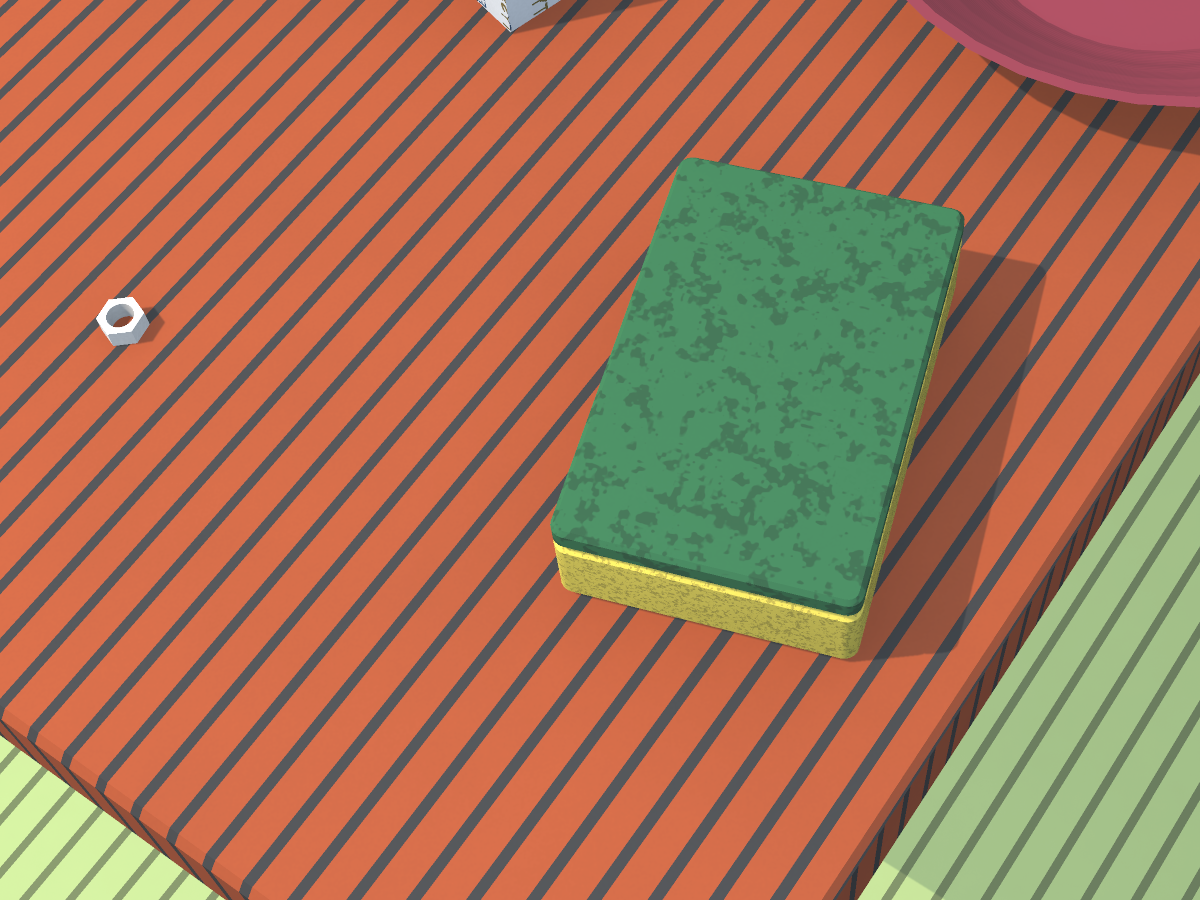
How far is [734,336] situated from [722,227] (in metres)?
0.028

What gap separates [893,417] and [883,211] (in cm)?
5.1

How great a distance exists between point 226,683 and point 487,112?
157mm

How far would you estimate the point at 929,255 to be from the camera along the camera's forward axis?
1.369 ft

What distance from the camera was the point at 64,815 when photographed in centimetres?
126.8

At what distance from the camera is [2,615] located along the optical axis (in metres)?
0.421

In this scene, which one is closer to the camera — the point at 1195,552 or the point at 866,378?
the point at 866,378

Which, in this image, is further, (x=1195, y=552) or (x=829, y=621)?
(x=1195, y=552)

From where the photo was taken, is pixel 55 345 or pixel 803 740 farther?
pixel 55 345

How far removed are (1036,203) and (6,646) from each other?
249 millimetres

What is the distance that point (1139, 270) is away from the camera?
44.4 centimetres

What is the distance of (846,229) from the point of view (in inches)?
16.62

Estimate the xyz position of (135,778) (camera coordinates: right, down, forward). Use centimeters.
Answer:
(-9.4, 6.6, 40.0)

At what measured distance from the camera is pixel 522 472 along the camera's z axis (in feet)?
1.409

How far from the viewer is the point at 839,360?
15.98 inches

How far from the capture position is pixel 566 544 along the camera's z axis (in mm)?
393

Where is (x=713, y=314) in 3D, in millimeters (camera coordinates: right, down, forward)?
(24, -28, 414)
